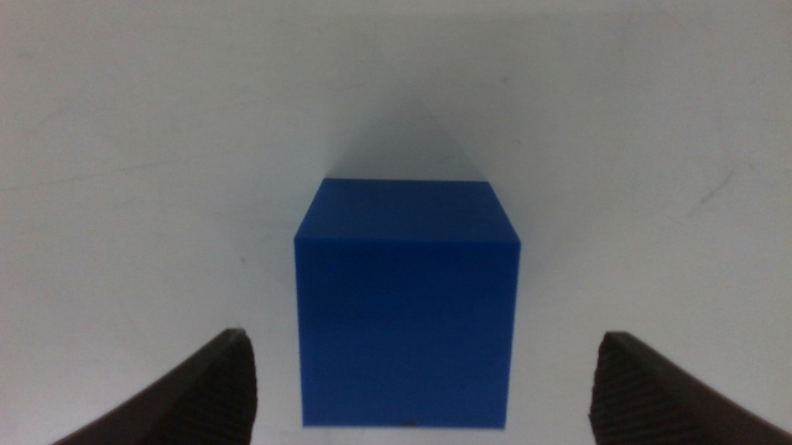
Prompt: How far do the fingertips need to slide left or right to match up with the blue cube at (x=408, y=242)? Tell me briefly.
Response: About 0.4 centimeters left, I think.

Prompt: Which direction, up or down in its own view, must the hand go to point right at the blue cube? Answer in a sentence.
Response: Head up to aim at the blue cube.

Prompt: Approach-axis distance from fingertips to the blue cube, please. Tell me briefly.
Response: 2.0 centimeters forward.

